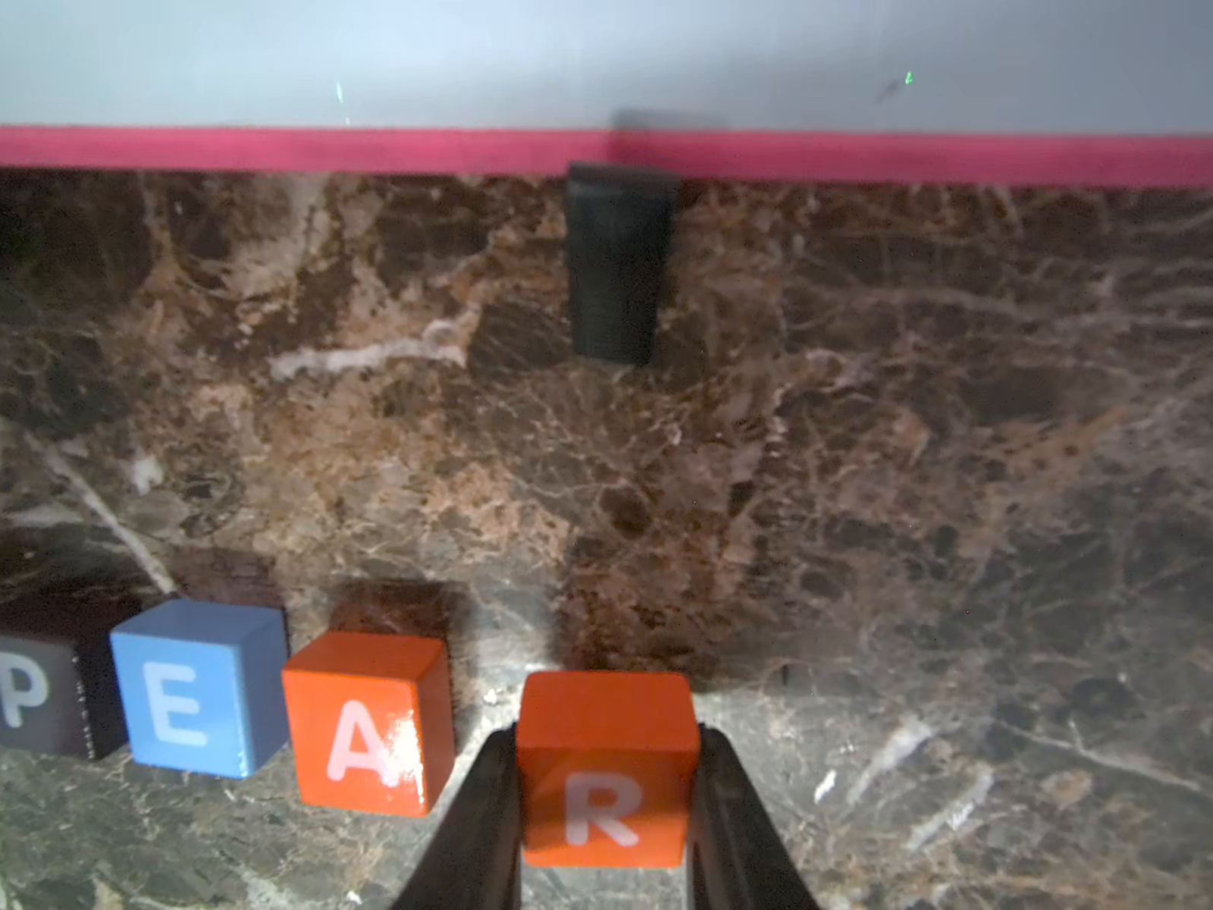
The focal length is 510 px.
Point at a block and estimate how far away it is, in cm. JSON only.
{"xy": [604, 728], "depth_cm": 8.4}
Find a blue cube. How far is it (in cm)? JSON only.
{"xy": [200, 655], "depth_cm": 10.6}
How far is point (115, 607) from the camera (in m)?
0.123
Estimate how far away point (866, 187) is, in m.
0.085
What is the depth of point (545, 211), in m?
0.093
